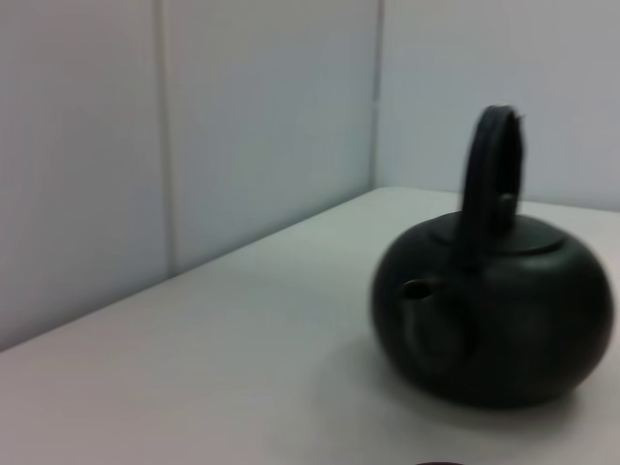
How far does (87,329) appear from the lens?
16.69 inches

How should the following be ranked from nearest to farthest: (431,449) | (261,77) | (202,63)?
(431,449), (202,63), (261,77)

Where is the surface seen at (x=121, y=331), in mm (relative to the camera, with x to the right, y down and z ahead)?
(-129, 69, 420)

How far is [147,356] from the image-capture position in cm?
38.6

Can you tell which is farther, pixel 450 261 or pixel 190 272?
pixel 190 272

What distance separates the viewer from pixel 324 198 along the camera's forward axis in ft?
2.413

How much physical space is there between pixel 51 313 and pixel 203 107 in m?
0.215

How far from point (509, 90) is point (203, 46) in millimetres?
407

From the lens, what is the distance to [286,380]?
355mm

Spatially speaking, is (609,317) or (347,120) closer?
(609,317)

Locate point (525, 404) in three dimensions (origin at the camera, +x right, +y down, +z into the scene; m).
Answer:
(0.115, 0.088, 0.310)

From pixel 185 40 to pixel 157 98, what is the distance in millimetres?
57

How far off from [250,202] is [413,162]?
30.6cm

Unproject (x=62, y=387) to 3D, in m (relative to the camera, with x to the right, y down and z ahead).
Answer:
(-0.142, 0.090, 0.352)

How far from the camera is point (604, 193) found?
71.4 centimetres

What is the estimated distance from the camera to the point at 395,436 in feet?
0.995

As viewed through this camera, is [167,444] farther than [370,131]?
No

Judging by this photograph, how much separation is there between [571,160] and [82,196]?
1.865 feet

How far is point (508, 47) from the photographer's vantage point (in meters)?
0.722

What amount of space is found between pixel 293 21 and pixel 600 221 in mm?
401

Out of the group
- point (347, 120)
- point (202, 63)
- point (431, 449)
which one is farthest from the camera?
point (347, 120)

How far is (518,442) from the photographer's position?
0.298 metres

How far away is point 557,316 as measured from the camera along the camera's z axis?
294 mm
